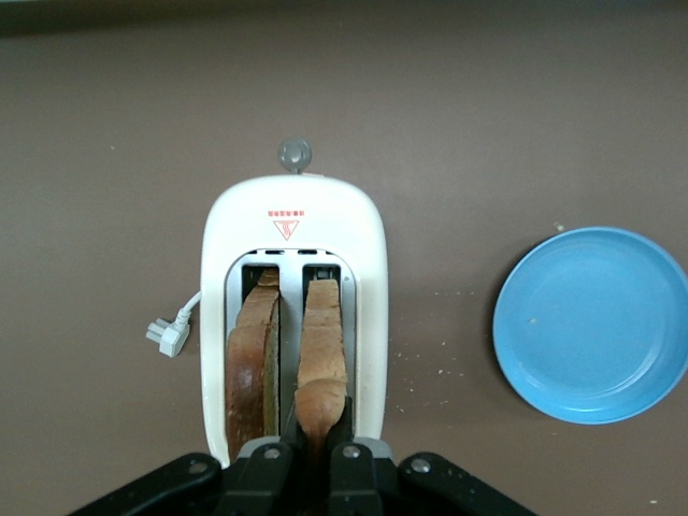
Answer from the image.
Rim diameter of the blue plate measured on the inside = 19.1 cm
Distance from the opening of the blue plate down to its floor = 2.0 cm
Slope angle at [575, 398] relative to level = 28°
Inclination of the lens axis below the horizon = 86°
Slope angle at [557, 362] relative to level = 2°
